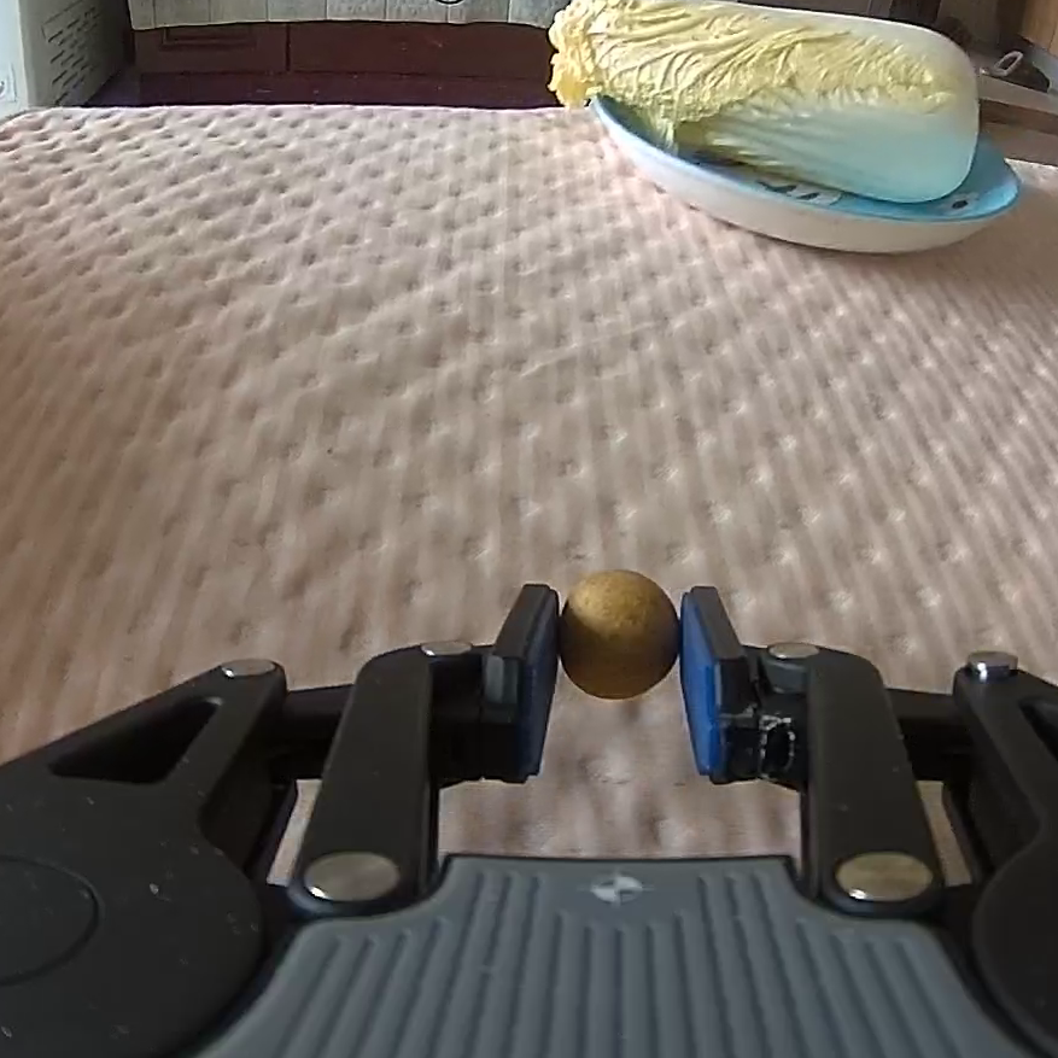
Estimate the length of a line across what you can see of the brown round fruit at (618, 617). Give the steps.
True size ≈ 2.1 cm
Opposite edges: (618, 570), (618, 700)
Size in the image = 700 - 570 = 130 px
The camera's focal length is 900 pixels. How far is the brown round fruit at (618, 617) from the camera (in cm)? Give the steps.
Distance from the camera = focal length · true size / size in the image = 900 · 2.1 / 130 = 14.5 cm
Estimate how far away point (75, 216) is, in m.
0.312
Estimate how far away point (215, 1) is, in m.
1.459
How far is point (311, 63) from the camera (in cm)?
155.7
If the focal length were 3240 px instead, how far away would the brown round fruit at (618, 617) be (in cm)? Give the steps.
Distance from the camera = focal length · true size / size in the image = 3240 · 2.1 / 130 = 52.3 cm
